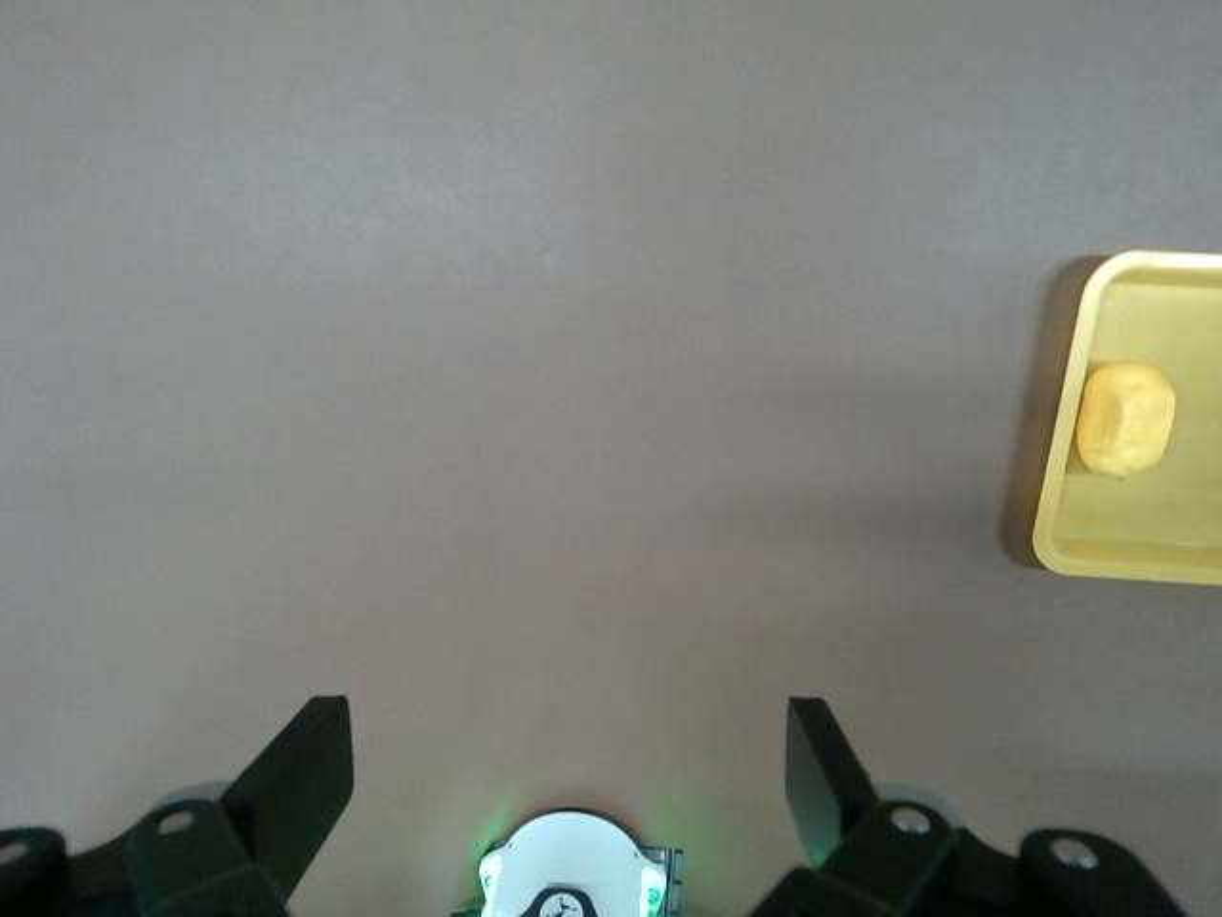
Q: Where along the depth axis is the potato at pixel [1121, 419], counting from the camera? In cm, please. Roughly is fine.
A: 56 centimetres from the camera.
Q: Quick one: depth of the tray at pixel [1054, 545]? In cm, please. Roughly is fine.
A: The tray at pixel [1054, 545] sits about 62 centimetres away.
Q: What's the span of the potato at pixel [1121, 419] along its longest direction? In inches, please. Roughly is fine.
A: close to 4 inches
